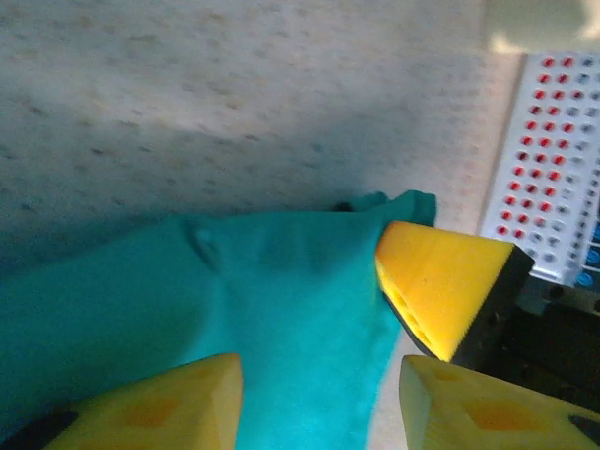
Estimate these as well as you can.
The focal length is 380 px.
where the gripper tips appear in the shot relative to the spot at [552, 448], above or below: above
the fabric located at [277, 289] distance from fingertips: 4 centimeters
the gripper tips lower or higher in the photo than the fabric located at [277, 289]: lower
